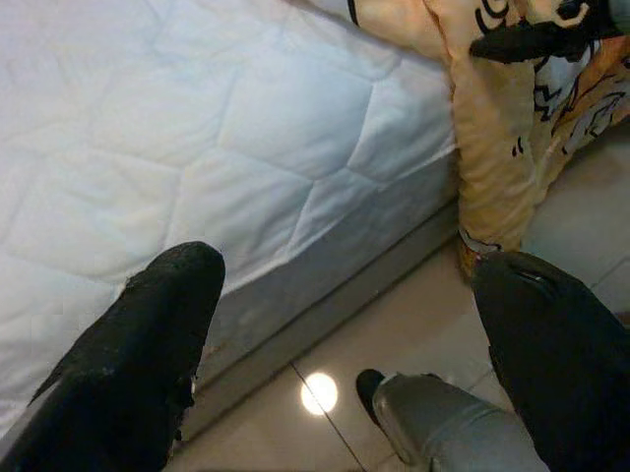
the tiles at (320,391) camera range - 81.2 cm
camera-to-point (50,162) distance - 36.0 cm
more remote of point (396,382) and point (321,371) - point (321,371)
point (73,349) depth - 6.3 cm
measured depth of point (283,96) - 37.2 cm
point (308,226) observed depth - 41.7 cm
